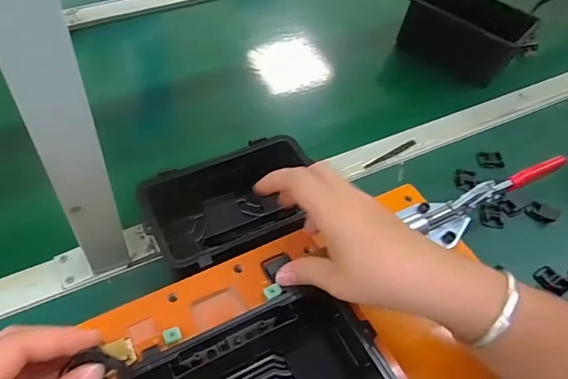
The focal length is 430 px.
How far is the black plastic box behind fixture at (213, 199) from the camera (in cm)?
45.4
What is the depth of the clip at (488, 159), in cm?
57.1
